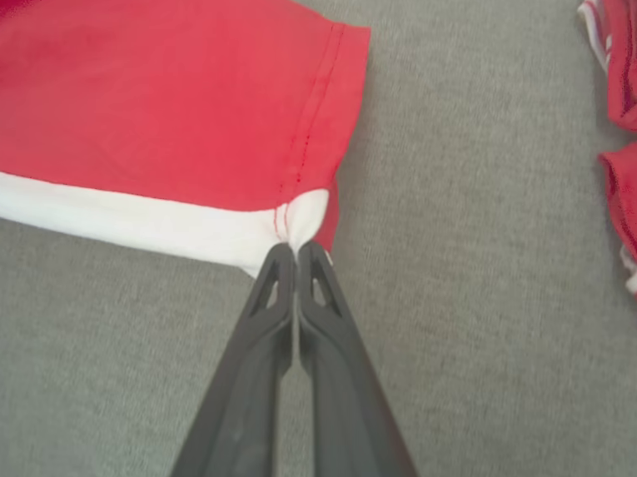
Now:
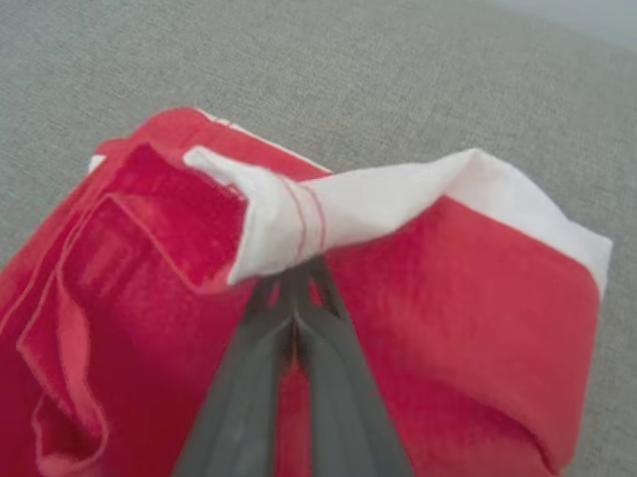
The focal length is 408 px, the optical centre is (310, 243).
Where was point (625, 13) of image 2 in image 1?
out of view
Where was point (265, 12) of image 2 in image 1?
out of view
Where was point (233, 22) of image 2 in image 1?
out of view
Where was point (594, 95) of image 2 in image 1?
out of view
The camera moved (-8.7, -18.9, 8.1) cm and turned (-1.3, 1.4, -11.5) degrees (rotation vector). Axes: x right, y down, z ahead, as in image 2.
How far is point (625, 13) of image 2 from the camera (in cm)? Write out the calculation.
In image 1: out of view, so can't triangulate
Depth ≈ 33.1 cm
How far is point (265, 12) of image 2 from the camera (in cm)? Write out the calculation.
In image 1: out of view, so can't triangulate
Depth ≈ 21.8 cm
